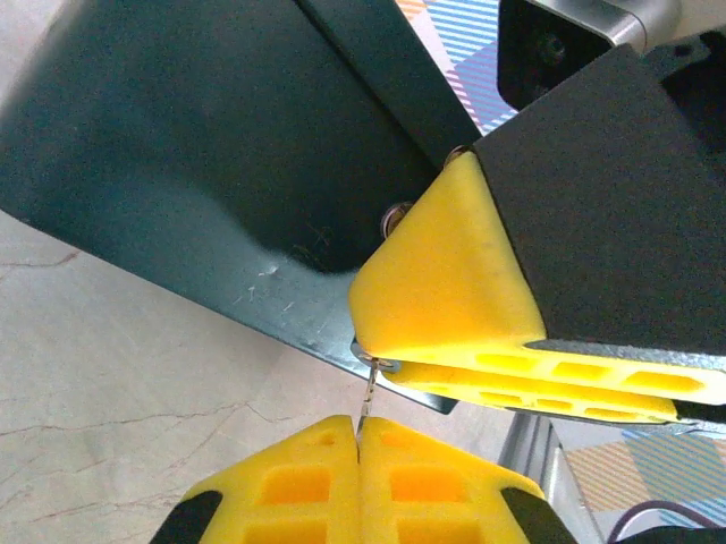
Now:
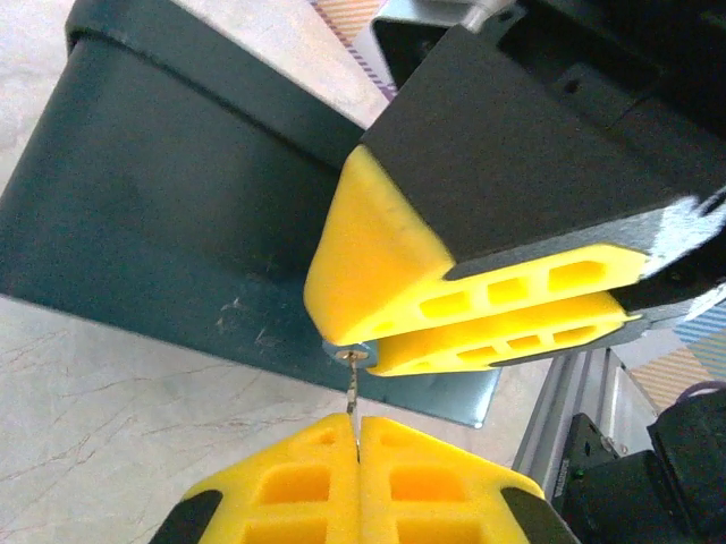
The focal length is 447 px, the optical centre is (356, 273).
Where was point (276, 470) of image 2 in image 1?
on the gripper
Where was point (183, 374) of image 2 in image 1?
[116, 419]
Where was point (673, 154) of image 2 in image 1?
out of view
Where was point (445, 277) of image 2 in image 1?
moved
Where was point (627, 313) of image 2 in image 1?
moved
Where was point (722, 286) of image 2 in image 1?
out of view
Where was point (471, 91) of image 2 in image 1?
moved
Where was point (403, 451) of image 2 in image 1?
on the gripper
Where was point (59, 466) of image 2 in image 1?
out of view
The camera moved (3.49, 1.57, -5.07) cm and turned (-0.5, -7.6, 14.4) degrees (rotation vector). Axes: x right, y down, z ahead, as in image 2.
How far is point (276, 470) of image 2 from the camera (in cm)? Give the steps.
In image 1: it moves with the camera, so can't triangulate
Depth by eye ≈ 7.1 cm
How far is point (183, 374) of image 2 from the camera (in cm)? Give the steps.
In image 1: (116, 419)
Lens distortion: small
With the camera's turn undone = (116, 419) rotated by (0.5, 7.6, -14.4) degrees = (228, 452)
Parallax in y = 452 − 374 = 78 px
Pixels from centre = 452 − 273 = 179 px
Depth = (focal length × move down − pixels from centre × move ahead) / parallax = (447 × 1.57 − 179 × (-5.07)) / 78 = (701.79 − (-907.53)) / 78 = 1609.32 / 78 = 20.6 cm
